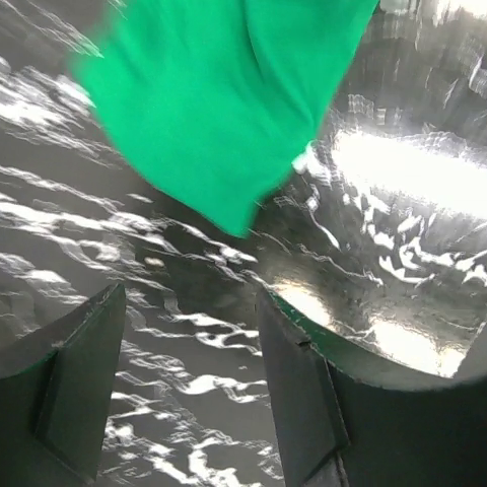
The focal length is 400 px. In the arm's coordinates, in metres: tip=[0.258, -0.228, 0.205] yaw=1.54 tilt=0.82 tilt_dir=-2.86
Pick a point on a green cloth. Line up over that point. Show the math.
Green cloth: at (210, 91)
Going straight down, the gripper lands at: (263, 249)
Gap right in the picture ~ -0.044 m
Gap up in the picture ~ 0.129 m
Picture right, in the arm's axes = (cos(yaw), sin(yaw)) = (cos(1.54), sin(1.54)) = (0.031, 1.000)
Picture up, in the arm's axes = (-sin(yaw), cos(yaw)) = (-1.000, 0.031)
Move = gap right * picture right + gap up * picture up = -0.044 * (0.031, 1.000) + 0.129 * (-1.000, 0.031) = (-0.130, -0.040) m
Goal = tip + move = (0.258, -0.228) + (-0.130, -0.040) = (0.128, -0.268) m
Length of the move = sqrt((-0.130)**2 + (-0.040)**2) = 0.136 m
Lined up already (within 0.02 m)? 0.136 >= 0.02, so no
